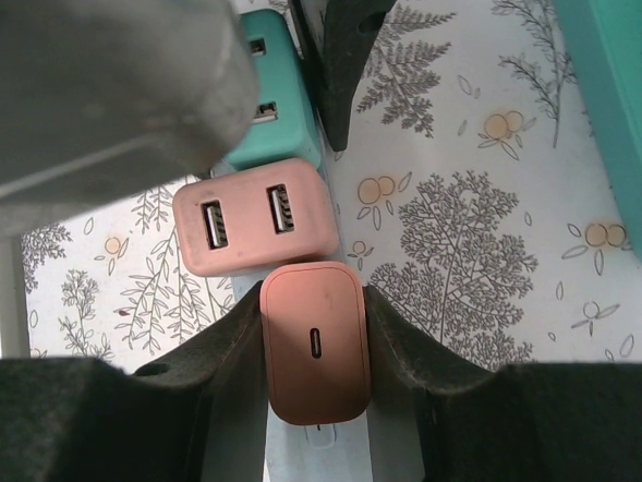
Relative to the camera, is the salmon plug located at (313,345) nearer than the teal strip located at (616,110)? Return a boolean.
True

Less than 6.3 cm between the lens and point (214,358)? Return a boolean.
False

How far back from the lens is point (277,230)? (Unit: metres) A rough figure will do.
0.11 m

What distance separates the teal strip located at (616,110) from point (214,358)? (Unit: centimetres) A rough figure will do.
16 cm

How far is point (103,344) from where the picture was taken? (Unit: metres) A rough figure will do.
0.20 m

